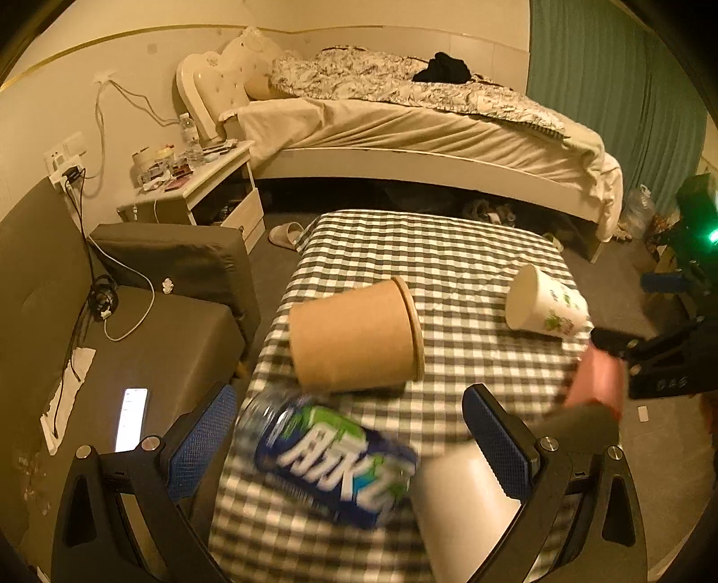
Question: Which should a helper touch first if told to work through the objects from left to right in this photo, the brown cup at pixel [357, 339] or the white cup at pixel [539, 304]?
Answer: the brown cup

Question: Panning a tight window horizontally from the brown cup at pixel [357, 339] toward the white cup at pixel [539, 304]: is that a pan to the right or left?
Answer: right

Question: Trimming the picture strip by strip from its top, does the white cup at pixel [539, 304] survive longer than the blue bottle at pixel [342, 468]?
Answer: no

